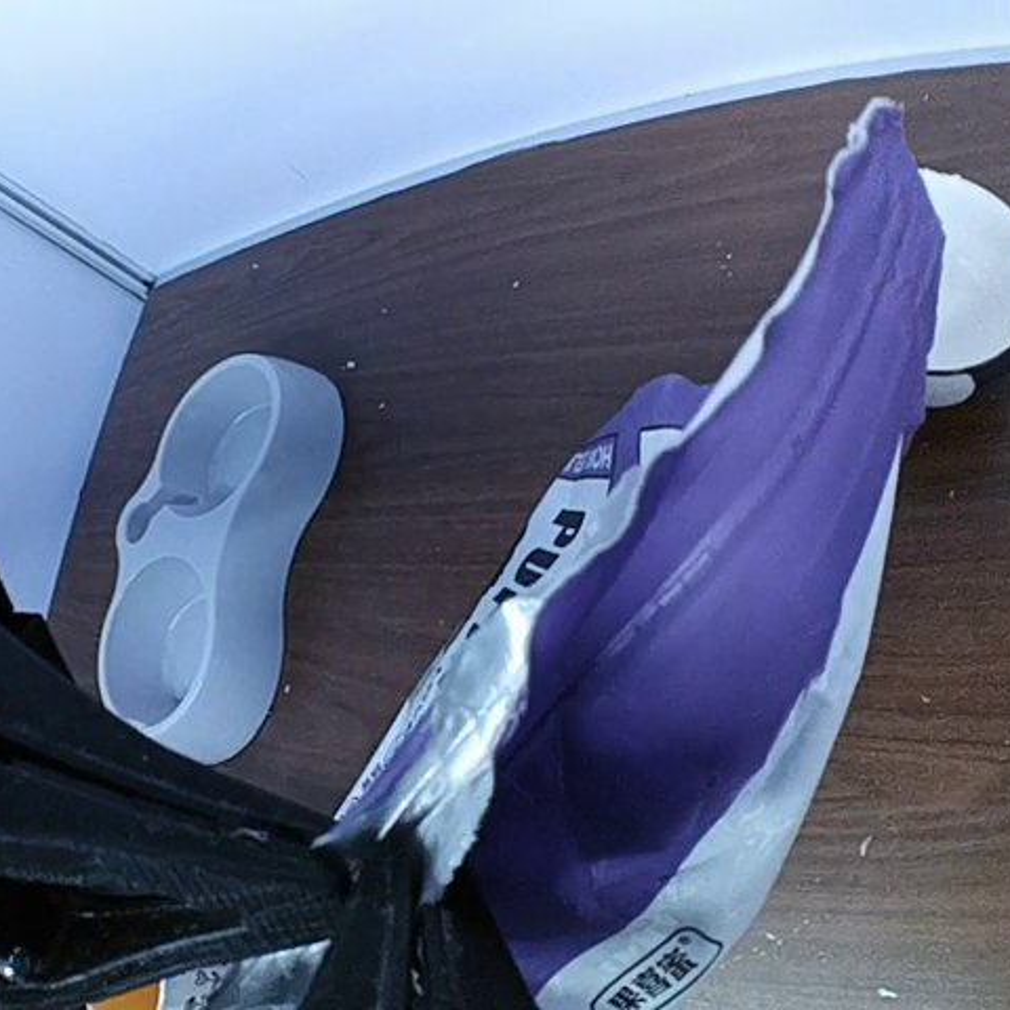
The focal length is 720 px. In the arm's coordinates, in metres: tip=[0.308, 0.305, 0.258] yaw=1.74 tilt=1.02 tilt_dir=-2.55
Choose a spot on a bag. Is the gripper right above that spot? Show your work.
Bag: at (733, 674)
Going straight down, the gripper lands at: (729, 829)
Error right in the image ≈ 0.045 m
Error up in the image ≈ 0.027 m
Image right, in the arm's axes = (cos(yaw), sin(yaw)) = (cos(1.74), sin(1.74)) = (-0.168, 0.986)
Image up, in the arm's axes = (-sin(yaw), cos(yaw)) = (-0.986, -0.168)
Move = error right · image right + error up · image up = 0.045 · (-0.168, 0.986) + 0.027 · (-0.986, -0.168) = (-0.034, 0.040) m
Target = tip + move = (0.308, 0.305) + (-0.034, 0.040) = (0.274, 0.345) m
Length of the move = √((-0.034)² + 0.040²) = 0.052 m
Lined up (within 0.02 m)? 0.052 ≥ 0.02, so no
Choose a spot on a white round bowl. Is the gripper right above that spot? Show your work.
White round bowl: at (985, 276)
Going straight down, the gripper lands at: (729, 829)
Error right in the image ≈ 0.184 m
Error up in the image ≈ 0.206 m
Image right, in the arm's axes = (cos(yaw), sin(yaw)) = (cos(1.74), sin(1.74)) = (-0.168, 0.986)
Image up, in the arm's axes = (-sin(yaw), cos(yaw)) = (-0.986, -0.168)
Move = error right · image right + error up · image up = 0.184 · (-0.168, 0.986) + 0.206 · (-0.986, -0.168) = (-0.234, 0.147) m
Target = tip + move = (0.308, 0.305) + (-0.234, 0.147) = (0.074, 0.452) m
Length of the move = √((-0.234)² + 0.147²) = 0.276 m
Lined up (within 0.02 m)? 0.276 ≥ 0.02, so no
